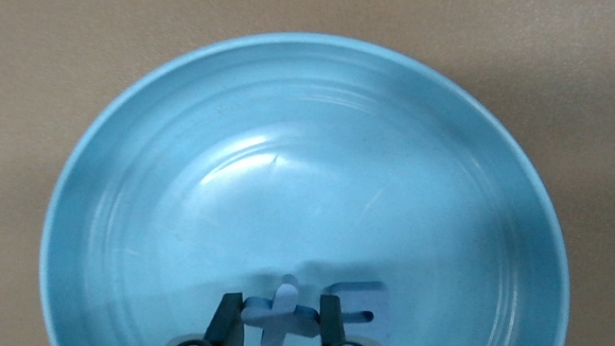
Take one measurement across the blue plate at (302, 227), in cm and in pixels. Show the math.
Physical size ≈ 18.5 cm
Edge pixels: (55, 188), (563, 242)
Size in the image = sqrt((563 - 55)^2 + (242 - 188)^2) = 511 px
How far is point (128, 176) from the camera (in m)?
0.170
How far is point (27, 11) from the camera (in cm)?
17.1
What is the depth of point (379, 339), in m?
0.171
